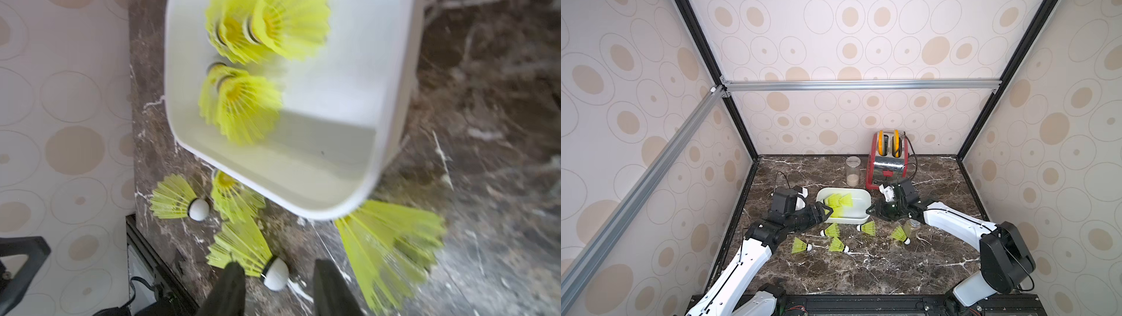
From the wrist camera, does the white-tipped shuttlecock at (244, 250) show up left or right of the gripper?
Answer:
left
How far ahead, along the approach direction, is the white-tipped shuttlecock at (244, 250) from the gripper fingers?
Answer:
10.9 cm
